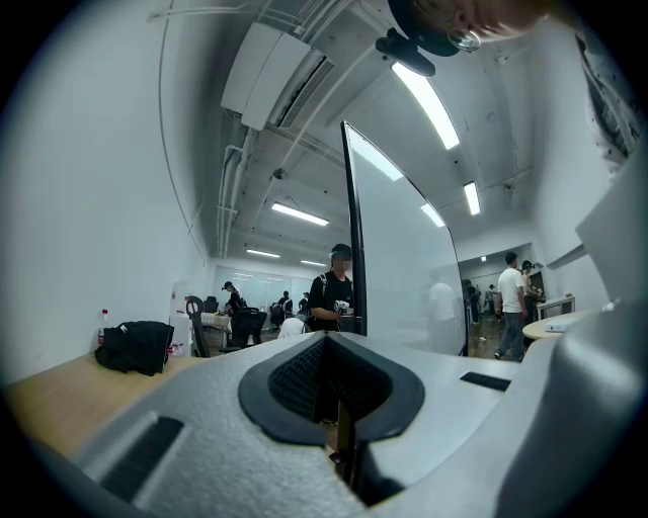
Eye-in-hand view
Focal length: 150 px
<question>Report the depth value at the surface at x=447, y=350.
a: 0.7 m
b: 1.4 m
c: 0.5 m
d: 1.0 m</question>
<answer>c</answer>
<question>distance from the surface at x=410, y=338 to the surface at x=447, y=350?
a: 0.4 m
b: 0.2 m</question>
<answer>a</answer>
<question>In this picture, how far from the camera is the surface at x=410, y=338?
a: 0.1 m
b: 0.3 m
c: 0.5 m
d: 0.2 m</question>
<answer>b</answer>
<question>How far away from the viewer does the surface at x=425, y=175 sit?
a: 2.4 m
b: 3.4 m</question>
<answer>a</answer>
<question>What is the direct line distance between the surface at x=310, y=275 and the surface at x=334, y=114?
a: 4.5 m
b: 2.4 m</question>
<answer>a</answer>
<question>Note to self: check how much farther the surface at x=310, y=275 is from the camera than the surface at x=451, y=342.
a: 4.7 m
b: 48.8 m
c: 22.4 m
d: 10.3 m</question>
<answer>a</answer>
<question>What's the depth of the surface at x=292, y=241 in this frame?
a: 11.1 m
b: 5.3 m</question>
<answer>b</answer>
